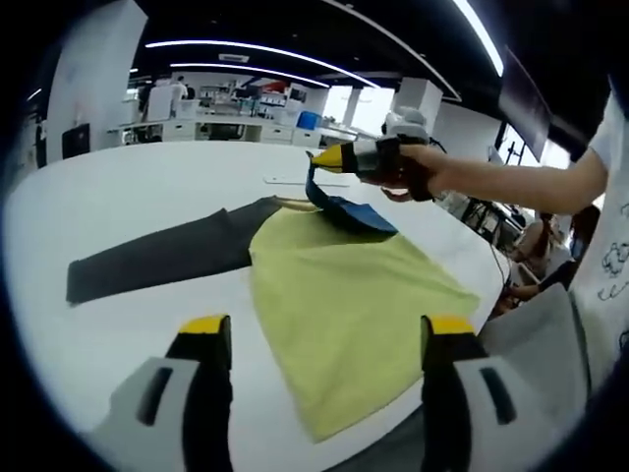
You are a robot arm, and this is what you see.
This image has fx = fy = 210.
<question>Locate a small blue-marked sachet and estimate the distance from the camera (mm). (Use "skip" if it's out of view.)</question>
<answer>skip</answer>
<question>What is the distance between the camera and the dark grey sleeve at column 157, row 258? (Use "skip" if it's out of view.)</question>
<answer>~227 mm</answer>
<question>Depth of the spot at column 390, row 217 from the viewer?</question>
<answer>~555 mm</answer>
<question>Work out how far the spot at column 408, row 240 is from the garment at column 344, row 295. (Use "skip" if it's out of view.)</question>
<answer>~246 mm</answer>
<question>Need the farther of the spot at column 281, row 259 and the spot at column 397, row 85 from the camera.</question>
<answer>the spot at column 397, row 85</answer>
